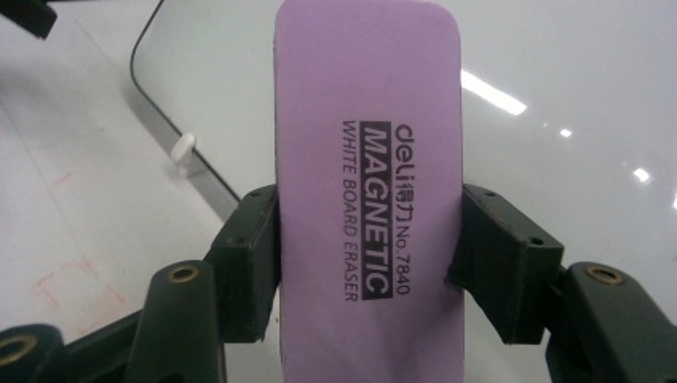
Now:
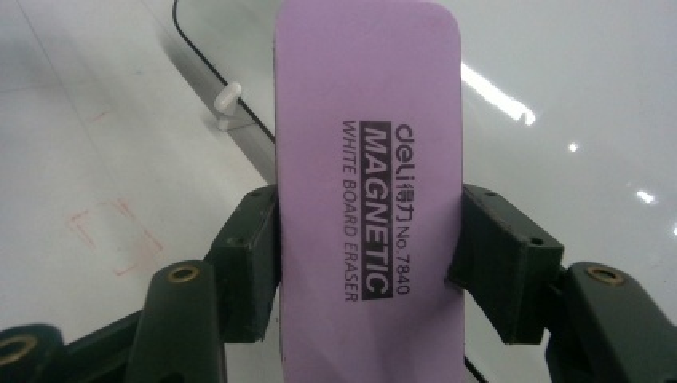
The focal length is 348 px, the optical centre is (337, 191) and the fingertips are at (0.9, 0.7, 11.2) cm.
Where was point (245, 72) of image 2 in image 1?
[200, 118]
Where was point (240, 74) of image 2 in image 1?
[195, 121]
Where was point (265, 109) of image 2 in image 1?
[219, 156]
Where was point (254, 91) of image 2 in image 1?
[208, 139]
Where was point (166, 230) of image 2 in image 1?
[128, 284]
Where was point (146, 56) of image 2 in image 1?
[108, 112]
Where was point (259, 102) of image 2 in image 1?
[213, 150]
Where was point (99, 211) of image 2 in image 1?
[64, 273]
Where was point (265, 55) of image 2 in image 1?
[222, 99]
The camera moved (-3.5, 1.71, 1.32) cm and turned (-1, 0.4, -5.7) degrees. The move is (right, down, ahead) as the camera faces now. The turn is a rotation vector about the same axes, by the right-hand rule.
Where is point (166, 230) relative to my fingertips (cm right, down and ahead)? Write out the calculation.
In image 1: (128, 284)
Lens distortion: small
Corrected for the turn = (128, 284) rotated by (1, -0.4, 5.7) degrees = (118, 257)
Disparity in x = 118 - 166 = -48 px
Pixels from centre = 118 - 337 = -219 px
Depth = (focal length * move right - pixels from centre * move ahead) / disparity = (348 * (-3.5) - (-219) * 1.32) / (-48) = (-1218 - (-289.08)) / (-48) = -928.92 / (-48) = 19.4 cm
Right of the camera = (x - centre x) * depth / focal length = (166 - 337) * 19.4 / 348 = -9.5 cm
Down from the camera = (y - centre y) * depth / focal length = (230 - 191) * 19.4 / 348 = 2.2 cm
From the fingertips = (right, down, depth) - fingertips = (-9.5, 2.2, 19.4) - (0.9, 0.7, 11.2) = (-10.4, 1.5, 8.2) cm
Would the fingertips close on that exact spot? no
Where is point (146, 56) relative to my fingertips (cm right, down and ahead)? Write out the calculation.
In image 1: (108, 112)
Lens distortion: small
Corrected for the turn = (108, 112) rotated by (1, -0.4, 5.7) degrees = (113, 82)
Disparity in x = 113 - 146 = -33 px
Pixels from centre = 113 - 337 = -224 px
Depth = (focal length * move right - pixels from centre * move ahead) / disparity = (348 * (-3.5) - (-224) * 1.32) / (-33) = (-1218 - (-295.68)) / (-33) = -922.32 / (-33) = 27.9 cm
Right of the camera ~ -15.5 cm
Down from the camera ~ -10.9 cm
From the fingertips = (right, down, depth) - fingertips = (-15.5, -10.9, 27.9) - (0.9, 0.7, 11.2) = (-16.4, -11.6, 16.7) cm
Would the fingertips close on that exact spot? no
